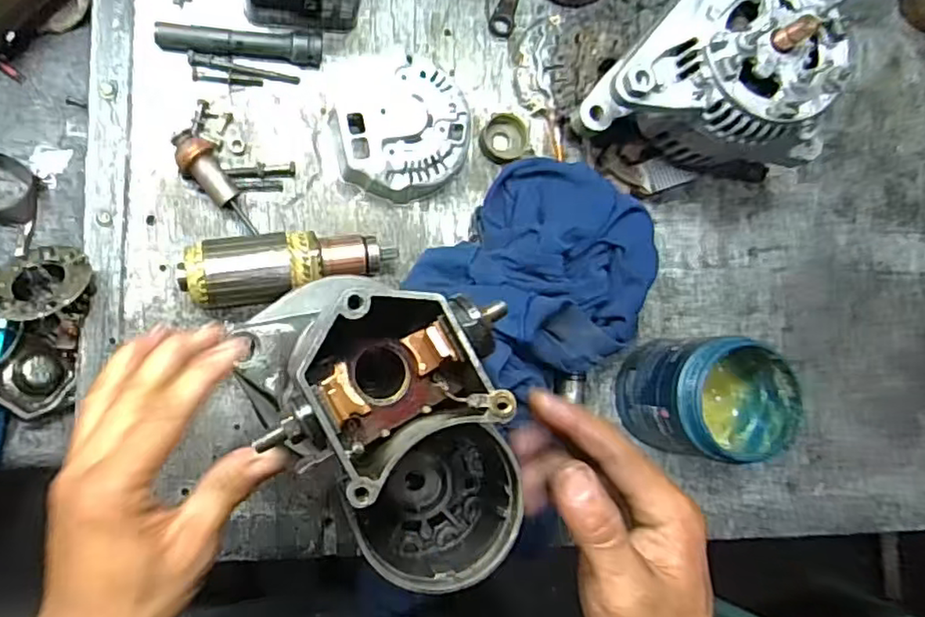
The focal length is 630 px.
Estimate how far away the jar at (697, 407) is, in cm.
49.4
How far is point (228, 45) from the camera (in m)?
0.483
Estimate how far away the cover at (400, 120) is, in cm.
50.2
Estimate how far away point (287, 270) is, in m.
0.447
